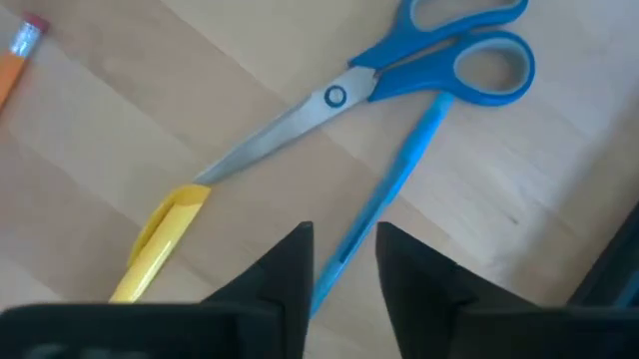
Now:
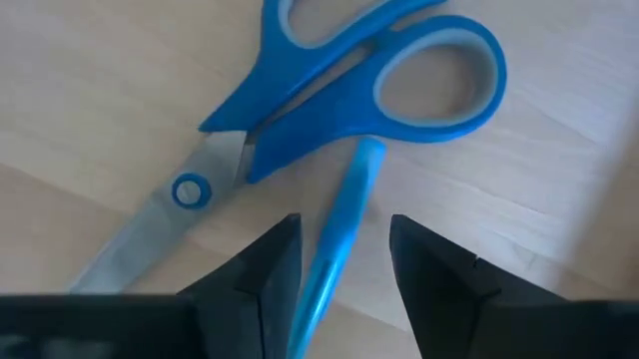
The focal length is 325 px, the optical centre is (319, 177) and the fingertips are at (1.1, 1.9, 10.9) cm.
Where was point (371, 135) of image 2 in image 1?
[446, 91]
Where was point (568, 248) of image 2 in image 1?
[557, 201]
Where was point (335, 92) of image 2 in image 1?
[430, 61]
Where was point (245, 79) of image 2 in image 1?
[380, 40]
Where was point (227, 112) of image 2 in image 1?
[366, 56]
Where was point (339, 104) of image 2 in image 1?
[431, 68]
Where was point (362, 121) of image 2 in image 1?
[443, 81]
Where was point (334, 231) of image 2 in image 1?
[412, 144]
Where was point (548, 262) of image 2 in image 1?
[542, 207]
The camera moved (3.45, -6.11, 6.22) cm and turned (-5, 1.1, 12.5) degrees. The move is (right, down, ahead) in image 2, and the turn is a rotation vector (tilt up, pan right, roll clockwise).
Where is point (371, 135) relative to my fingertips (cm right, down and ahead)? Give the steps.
In image 1: (446, 91)
Lens distortion: small
Without the rotation = (446, 91) rotated by (5, -1.1, -12.5) degrees = (418, 35)
Parallax in y = 35 - 135 = -100 px
Pixels from centre = 35 - 177 = -142 px
Depth = (focal length · move down - pixels from centre · move ahead) / parallax = (325 · (-6.11) - (-142) · 6.22) / (-100) = (-1985.75 - (-883.24)) / (-100) = -1102.51 / (-100) = 11.0 cm
Right of the camera = (x - centre x) · depth / focal length = (371 - 319) · 11.0 / 325 = 1.8 cm
Down from the camera = (y - centre y) · depth / focal length = (135 - 177) · 11.0 / 325 = -1.4 cm
Offset = (right, down, depth) - fingertips = (1.8, -1.4, 11.0) - (1.1, 1.9, 10.9) = (0.7, -3.3, 0.1) cm
Between the fingers? no
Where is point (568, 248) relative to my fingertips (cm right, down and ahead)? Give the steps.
In image 1: (557, 201)
Lens distortion: small
Without the rotation = (557, 201) rotated by (5, -1.1, -12.5) degrees = (545, 122)
Parallax in y = 122 - 248 = -126 px
Pixels from centre = 122 - 177 = -55 px
Depth = (focal length · move down - pixels from centre · move ahead) / parallax = (325 · (-6.11) - (-55) · 6.22) / (-126) = (-1985.75 - (-342.1)) / (-126) = -1643.65 / (-126) = 13.0 cm
Right of the camera ≈ 10.1 cm
Down from the camera ≈ 2.9 cm
Offset = (right, down, depth) - fingertips = (10.1, 2.9, 13.0) - (1.1, 1.9, 10.9) = (9.0, 1.0, 2.1) cm
Between the fingers? no
